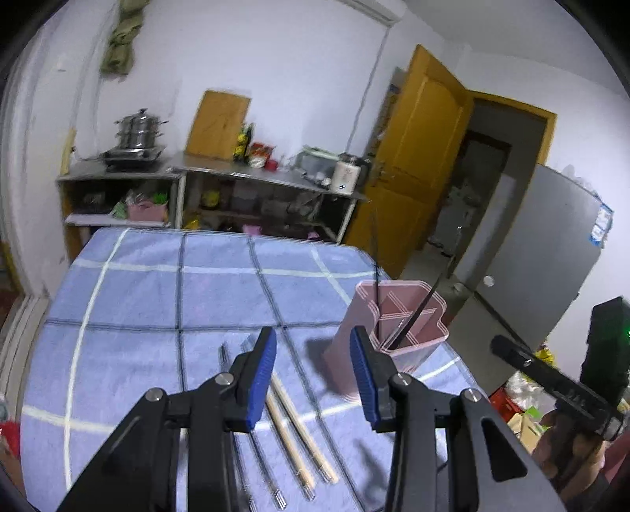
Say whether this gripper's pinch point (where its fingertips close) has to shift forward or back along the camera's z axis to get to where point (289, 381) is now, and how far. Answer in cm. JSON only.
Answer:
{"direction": "forward", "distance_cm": 17.2}

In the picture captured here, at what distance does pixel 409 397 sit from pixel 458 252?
13.431 ft

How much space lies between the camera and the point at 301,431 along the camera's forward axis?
0.795 ft

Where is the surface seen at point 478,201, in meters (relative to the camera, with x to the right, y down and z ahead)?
(2.656, -1.107, 3.080)

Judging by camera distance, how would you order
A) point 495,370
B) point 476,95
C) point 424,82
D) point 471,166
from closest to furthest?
point 495,370, point 424,82, point 476,95, point 471,166

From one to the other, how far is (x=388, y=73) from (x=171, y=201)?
1790 millimetres

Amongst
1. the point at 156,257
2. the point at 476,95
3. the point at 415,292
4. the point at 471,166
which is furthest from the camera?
the point at 471,166

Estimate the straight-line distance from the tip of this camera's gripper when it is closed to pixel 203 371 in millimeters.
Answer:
218

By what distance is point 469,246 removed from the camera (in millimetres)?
2603

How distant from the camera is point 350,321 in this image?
30.8 centimetres

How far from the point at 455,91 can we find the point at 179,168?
198.1cm

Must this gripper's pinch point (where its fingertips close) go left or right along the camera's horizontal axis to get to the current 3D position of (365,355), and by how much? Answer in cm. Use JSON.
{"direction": "right", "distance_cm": 2.2}

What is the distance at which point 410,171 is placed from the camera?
1562 mm

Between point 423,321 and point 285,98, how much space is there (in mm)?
1578

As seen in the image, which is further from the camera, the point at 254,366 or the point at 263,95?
the point at 263,95

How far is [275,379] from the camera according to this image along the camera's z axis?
0.972 feet

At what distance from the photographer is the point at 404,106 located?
1.238 m

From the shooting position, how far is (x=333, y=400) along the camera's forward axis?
29.4 cm

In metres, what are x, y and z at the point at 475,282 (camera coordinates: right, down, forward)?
(2.030, 0.149, 2.522)

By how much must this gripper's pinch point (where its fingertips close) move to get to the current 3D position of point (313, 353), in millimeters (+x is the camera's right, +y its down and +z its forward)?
(2, 92, 226)

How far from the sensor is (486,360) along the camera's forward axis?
93.6cm

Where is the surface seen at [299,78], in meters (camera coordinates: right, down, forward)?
(-0.082, -1.269, 1.236)

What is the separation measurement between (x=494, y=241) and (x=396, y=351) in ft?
9.547

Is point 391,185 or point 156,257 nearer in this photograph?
point 156,257

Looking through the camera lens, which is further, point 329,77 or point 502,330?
point 329,77

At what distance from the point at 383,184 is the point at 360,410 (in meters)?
1.539

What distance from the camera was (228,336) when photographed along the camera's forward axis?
333 millimetres
